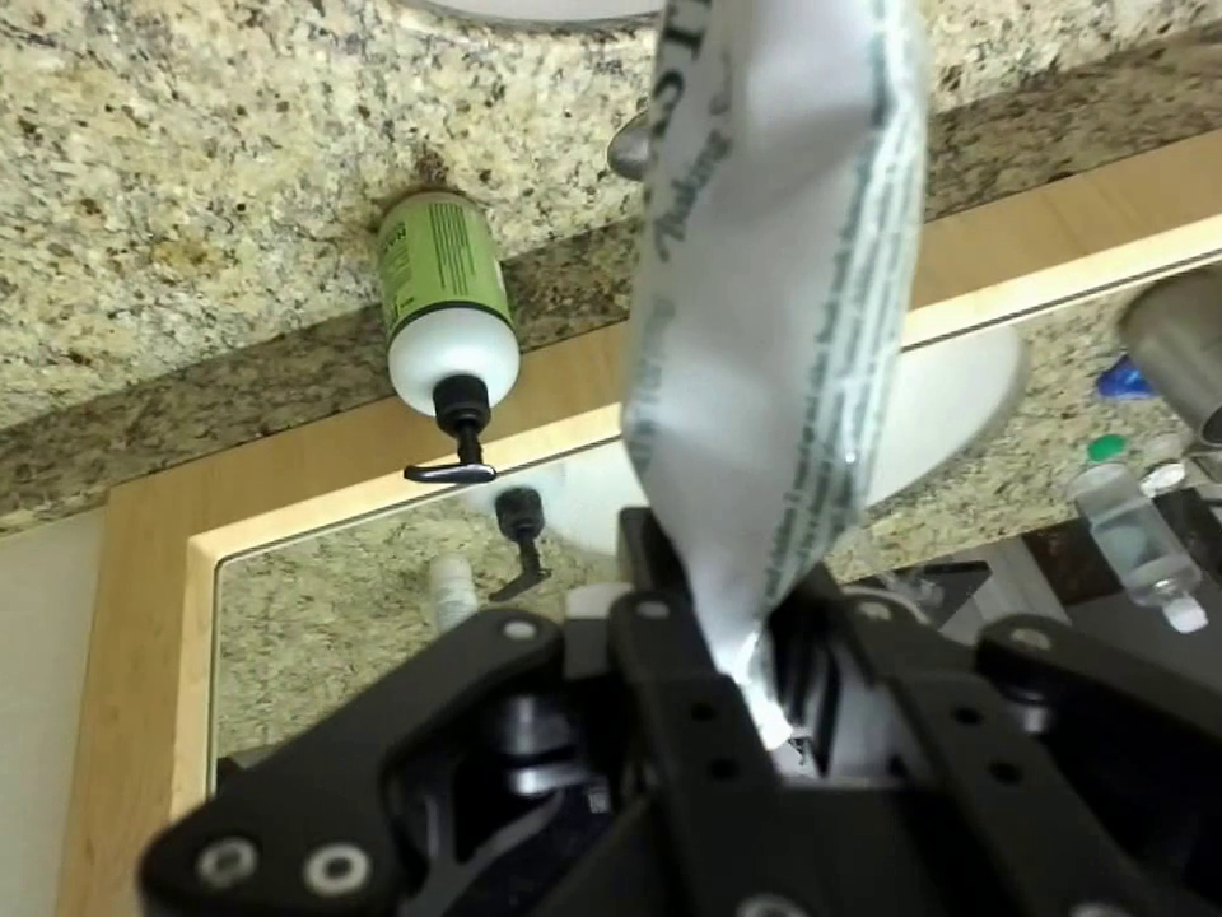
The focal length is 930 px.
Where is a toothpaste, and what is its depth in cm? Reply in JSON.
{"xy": [772, 293], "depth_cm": 11.4}
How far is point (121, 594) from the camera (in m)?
0.50
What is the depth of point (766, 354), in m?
0.12
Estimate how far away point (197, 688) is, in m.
0.46
